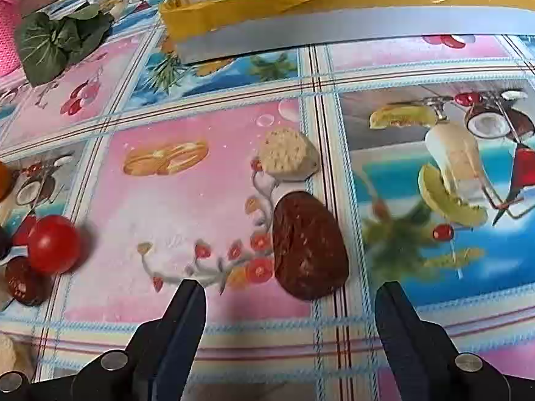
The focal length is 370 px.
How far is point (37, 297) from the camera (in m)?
0.15
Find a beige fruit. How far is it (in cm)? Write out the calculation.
Position in the image: (290, 151)
Edge pixels: (263, 140), (316, 173)
Apparent size = √((316 − 263)² + (173 − 140)²) = 62 px
Actual size ≈ 2.9 cm
Distance from the camera = focal length × actual size / apparent size = 370 × 2.9 / 62 = 17.3 cm
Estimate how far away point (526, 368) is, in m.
0.11
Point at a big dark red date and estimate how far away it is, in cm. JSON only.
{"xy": [310, 246], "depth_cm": 13.0}
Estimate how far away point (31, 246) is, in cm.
15.5
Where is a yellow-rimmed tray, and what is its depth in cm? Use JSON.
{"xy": [355, 14], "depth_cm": 22.0}
